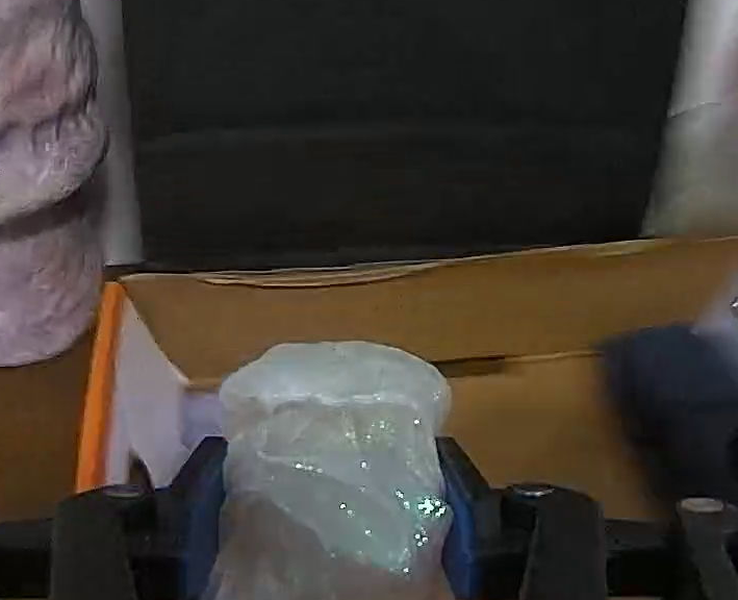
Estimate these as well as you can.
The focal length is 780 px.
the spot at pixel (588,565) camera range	83 mm.
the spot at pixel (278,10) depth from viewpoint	294 mm.
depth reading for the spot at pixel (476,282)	361 mm.
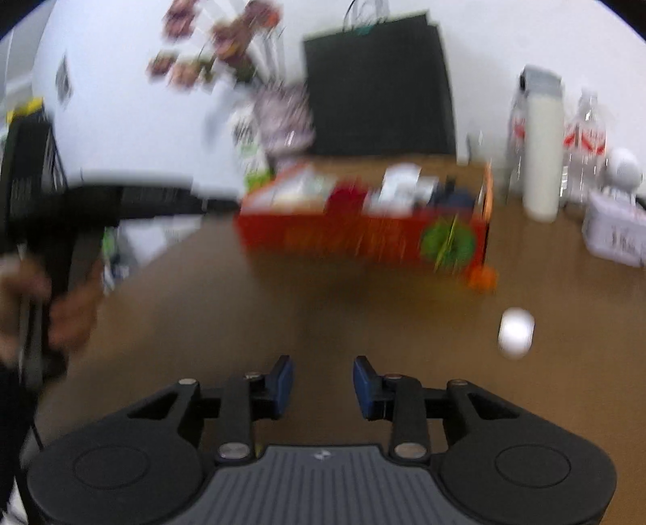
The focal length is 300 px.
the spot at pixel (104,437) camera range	49 mm.
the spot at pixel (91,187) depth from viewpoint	121 mm.
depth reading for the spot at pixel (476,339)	222 mm.
